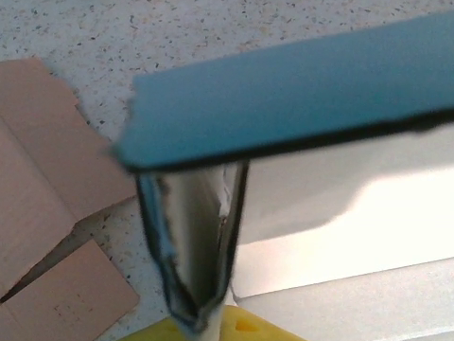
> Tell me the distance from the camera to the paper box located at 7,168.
Its depth is about 15.8 centimeters.
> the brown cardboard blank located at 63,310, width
4.4 centimeters or so.
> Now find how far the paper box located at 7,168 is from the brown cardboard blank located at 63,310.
That's roughly 6.6 centimeters.
